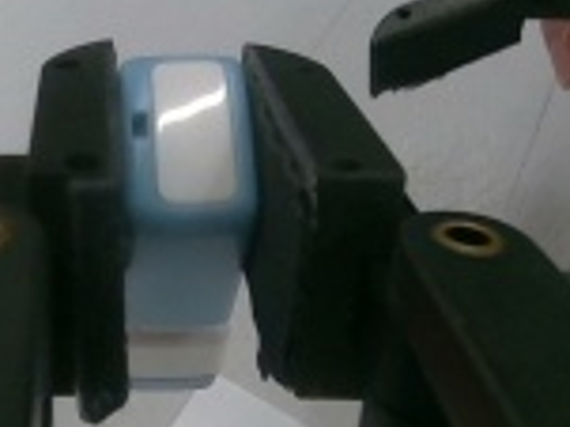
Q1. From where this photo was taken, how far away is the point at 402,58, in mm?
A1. 213 millimeters

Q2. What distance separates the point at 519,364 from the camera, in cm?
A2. 6.8 centimeters

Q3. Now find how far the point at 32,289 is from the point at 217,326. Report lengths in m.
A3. 0.056 meters

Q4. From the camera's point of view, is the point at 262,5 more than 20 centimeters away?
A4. Yes

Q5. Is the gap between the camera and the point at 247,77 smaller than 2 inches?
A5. No

